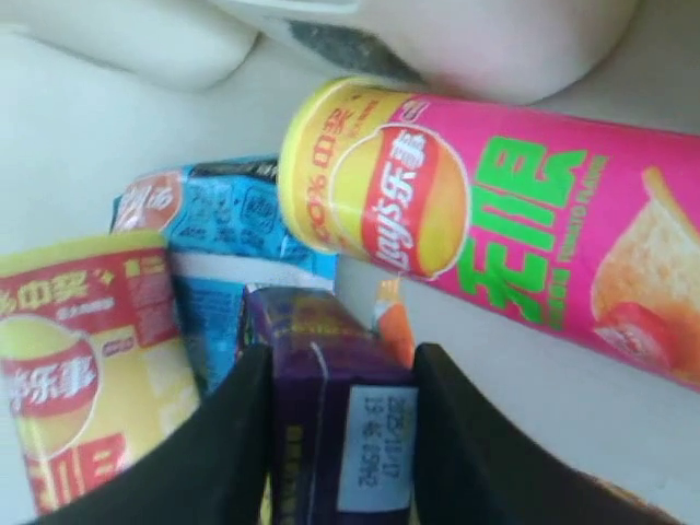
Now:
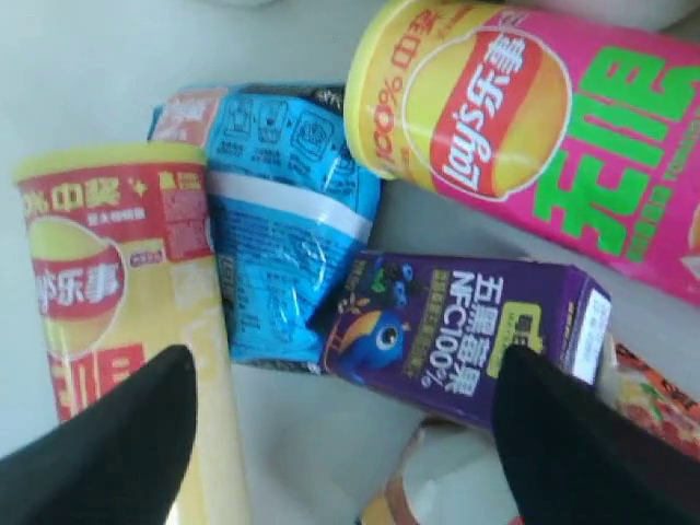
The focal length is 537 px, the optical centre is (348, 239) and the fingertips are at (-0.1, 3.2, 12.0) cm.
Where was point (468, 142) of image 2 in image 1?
[391, 231]
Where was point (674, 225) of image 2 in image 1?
[578, 302]
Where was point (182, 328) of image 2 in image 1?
[159, 413]
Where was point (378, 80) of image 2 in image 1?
[305, 177]
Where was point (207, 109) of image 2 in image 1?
[162, 194]
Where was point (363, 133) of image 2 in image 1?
[301, 223]
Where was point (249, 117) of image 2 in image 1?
[204, 200]
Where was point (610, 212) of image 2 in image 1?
[523, 290]
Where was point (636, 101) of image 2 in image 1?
[524, 190]
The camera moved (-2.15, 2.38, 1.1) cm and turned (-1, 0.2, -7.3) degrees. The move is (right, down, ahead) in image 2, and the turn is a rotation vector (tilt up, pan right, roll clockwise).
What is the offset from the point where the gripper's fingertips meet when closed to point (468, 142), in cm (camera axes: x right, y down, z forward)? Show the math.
Match in image 1: (391, 231)
Lens distortion: small
Without the rotation = (391, 231) rotated by (1, -0.2, 7.3) degrees = (390, 227)
Shift in y = 227 - 142 = 85 px
Pixels from centre = 227 - 239 = -12 px
Depth = (focal length * move down - pixels from centre * move ahead) / shift = (537 * 2.38 - (-12) * 1.1) / 85 = (1278.06 - (-13.2)) / 85 = 1291.26 / 85 = 15.2 cm
Right of the camera = (x - centre x) * depth / focal length = (468 - 348) * 15.2 / 537 = 3.4 cm
Down from the camera = (y - centre y) * depth / focal length = (142 - 239) * 15.2 / 537 = -2.7 cm
Offset = (right, down, depth) - fingertips = (3.4, -2.7, 15.2) - (-0.1, 3.2, 12.0) = (3.5, -5.9, 3.2) cm
Is that point where the fingertips would close? no
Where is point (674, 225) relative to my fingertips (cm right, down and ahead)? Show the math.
Match in image 1: (578, 302)
Lens distortion: small
Without the rotation = (578, 302) rotated by (1, -0.2, 7.3) degrees = (566, 321)
Shift in x = 566 - 674 = -108 px
Pixels from centre = 566 - 348 = 218 px
Depth = (focal length * move right - pixels from centre * move ahead) / shift = (537 * (-2.15) - 218 * 1.1) / (-108) = (-1154.55 - 239.8) / (-108) = -1394.35 / (-108) = 12.9 cm
Right of the camera = (x - centre x) * depth / focal length = (674 - 348) * 12.9 / 537 = 7.8 cm
Down from the camera = (y - centre y) * depth / focal length = (225 - 239) * 12.9 / 537 = -0.3 cm
Offset = (right, down, depth) - fingertips = (7.8, -0.3, 12.9) - (-0.1, 3.2, 12.0) = (7.9, -3.5, 0.9) cm
Is that point where the fingertips would close? no
